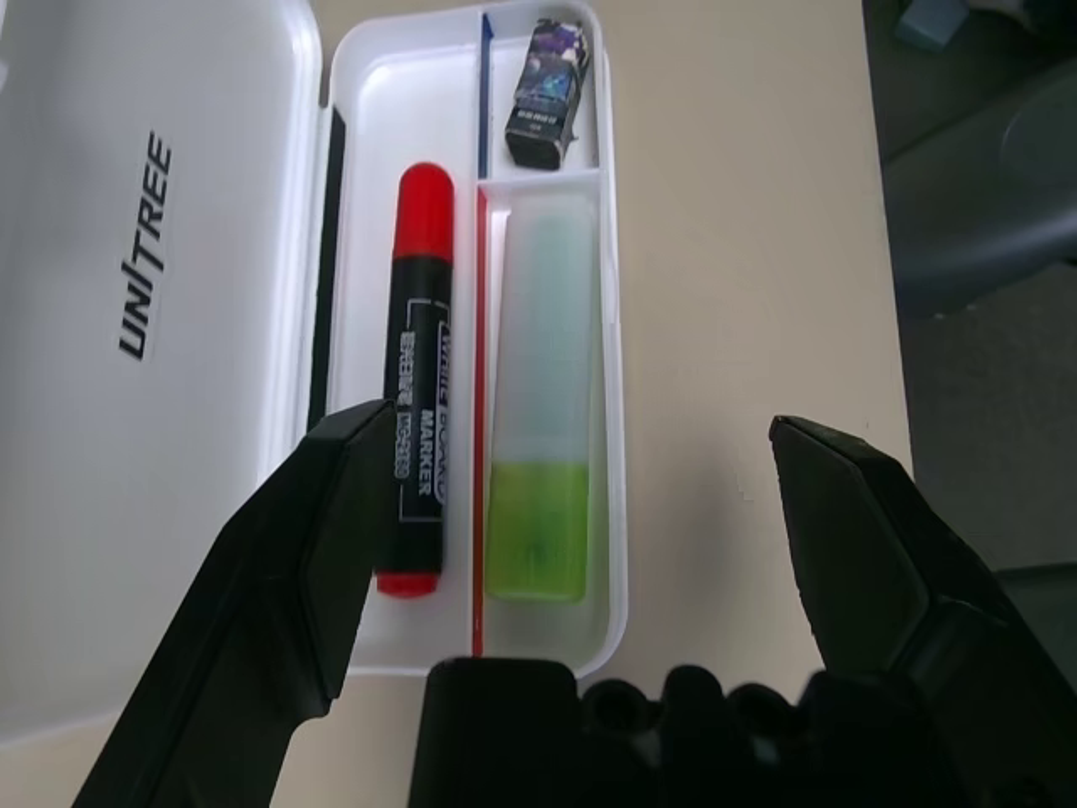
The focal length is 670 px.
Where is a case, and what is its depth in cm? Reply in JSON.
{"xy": [620, 504], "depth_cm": 17.4}
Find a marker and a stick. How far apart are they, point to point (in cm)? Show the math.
Marker: at (419, 388), depth ≈ 17.7 cm
Stick: at (542, 388), depth ≈ 18.0 cm
Offset across the image ≈ 3.3 cm
Depth offset = 18.0 - 17.7 = 0.3 cm
Total distance = √(offset across the image² + depth offset²) = √(3.3² + 0.3²) = 3.3 cm
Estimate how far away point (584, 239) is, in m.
0.19
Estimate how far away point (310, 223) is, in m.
0.20
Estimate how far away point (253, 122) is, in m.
0.18
